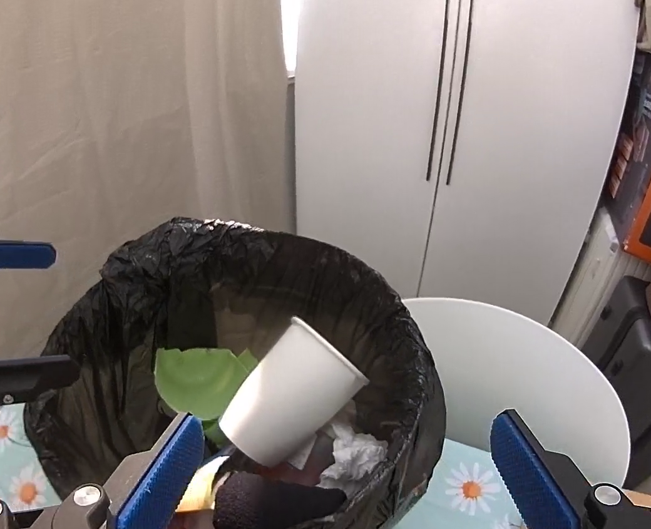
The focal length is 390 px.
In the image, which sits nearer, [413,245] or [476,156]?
[476,156]

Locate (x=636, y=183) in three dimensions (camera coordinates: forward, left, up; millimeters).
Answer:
(704, -751, 227)

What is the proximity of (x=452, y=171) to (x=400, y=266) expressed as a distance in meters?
0.41

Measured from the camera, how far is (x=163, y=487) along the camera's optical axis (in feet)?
0.26

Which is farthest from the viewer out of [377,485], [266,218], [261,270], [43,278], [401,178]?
[266,218]

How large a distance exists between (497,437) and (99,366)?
261 millimetres

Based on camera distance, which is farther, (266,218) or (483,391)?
(266,218)

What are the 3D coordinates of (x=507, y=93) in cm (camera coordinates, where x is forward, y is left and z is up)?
(91.2, -49.4, 49.0)

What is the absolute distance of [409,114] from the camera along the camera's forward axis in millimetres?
1076

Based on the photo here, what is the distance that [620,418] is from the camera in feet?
0.97

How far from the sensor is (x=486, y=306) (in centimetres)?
40.4

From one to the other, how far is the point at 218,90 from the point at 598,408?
100.7 cm

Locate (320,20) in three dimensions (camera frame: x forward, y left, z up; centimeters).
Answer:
(102.5, 2.2, 75.9)

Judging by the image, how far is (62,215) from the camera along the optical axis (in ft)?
1.97

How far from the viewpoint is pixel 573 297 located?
105.4 cm

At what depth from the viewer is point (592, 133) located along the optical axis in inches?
33.13

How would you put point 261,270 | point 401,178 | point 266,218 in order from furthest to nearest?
point 266,218 > point 401,178 > point 261,270

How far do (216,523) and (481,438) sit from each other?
1.023 ft

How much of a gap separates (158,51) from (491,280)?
1191 millimetres

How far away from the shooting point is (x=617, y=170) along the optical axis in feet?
2.84

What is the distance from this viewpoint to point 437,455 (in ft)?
0.63

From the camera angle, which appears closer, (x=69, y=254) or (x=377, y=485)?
(x=377, y=485)

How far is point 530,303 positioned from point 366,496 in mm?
1276
